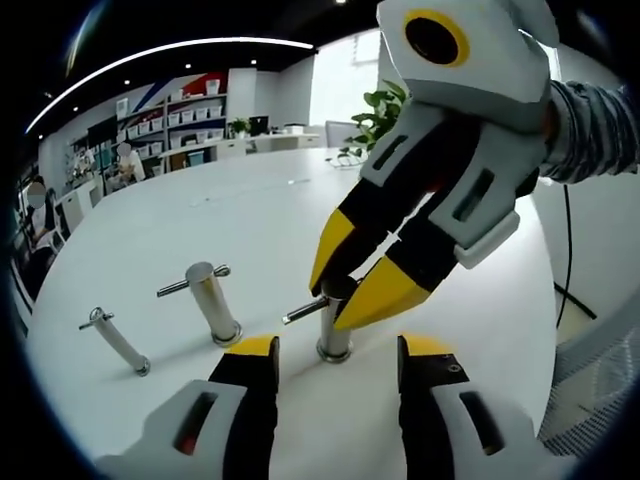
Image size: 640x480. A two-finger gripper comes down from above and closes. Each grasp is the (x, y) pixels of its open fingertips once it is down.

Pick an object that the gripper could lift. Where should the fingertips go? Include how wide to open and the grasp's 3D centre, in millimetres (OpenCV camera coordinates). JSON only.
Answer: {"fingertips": [[162, 318], [249, 295]], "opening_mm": 69, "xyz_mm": [-88, 42, 119]}

